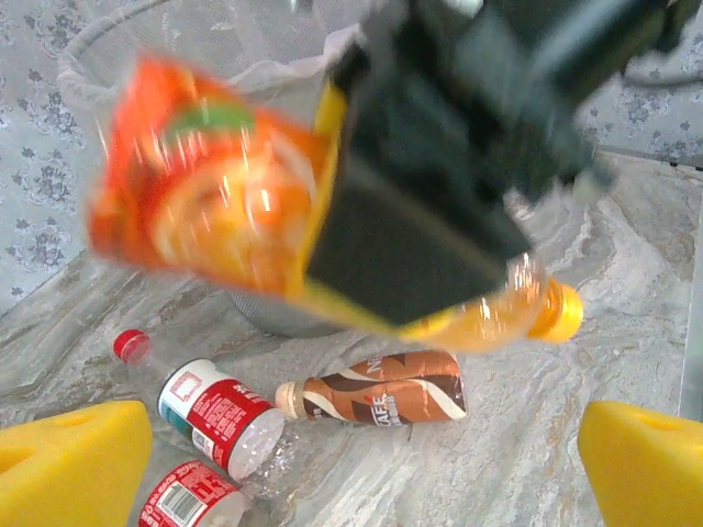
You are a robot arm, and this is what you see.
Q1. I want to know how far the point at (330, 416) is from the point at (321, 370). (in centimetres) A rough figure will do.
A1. Around 7 cm

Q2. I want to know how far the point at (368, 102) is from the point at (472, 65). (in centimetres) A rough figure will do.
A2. Around 2 cm

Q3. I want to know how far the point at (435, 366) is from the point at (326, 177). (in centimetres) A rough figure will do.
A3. Around 26 cm

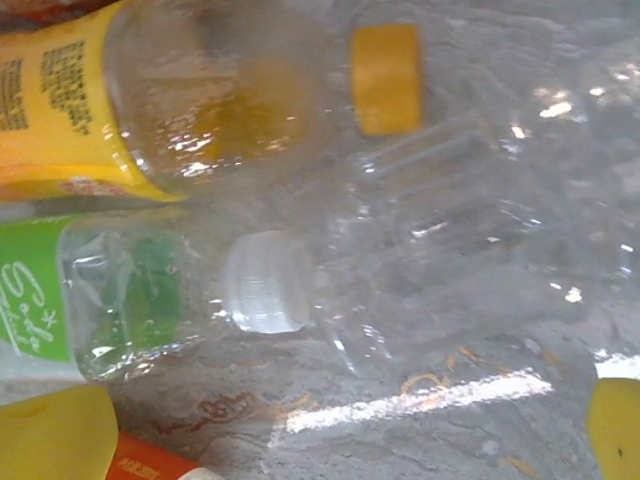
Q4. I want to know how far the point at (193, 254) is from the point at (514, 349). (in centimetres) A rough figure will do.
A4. Around 12 cm

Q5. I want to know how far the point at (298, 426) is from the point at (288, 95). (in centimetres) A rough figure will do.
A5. Around 13 cm

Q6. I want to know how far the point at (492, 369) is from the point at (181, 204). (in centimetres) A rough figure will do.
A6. Around 13 cm

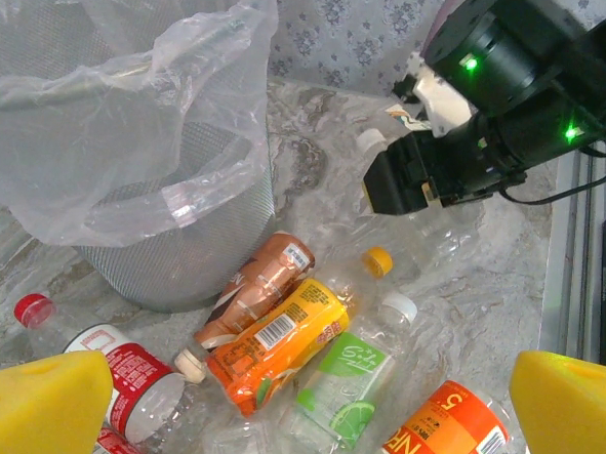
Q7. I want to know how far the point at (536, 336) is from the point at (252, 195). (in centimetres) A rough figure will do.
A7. Around 31 cm

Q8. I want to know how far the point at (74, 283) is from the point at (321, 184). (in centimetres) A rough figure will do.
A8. Around 32 cm

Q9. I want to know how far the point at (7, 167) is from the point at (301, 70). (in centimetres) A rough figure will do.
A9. Around 62 cm

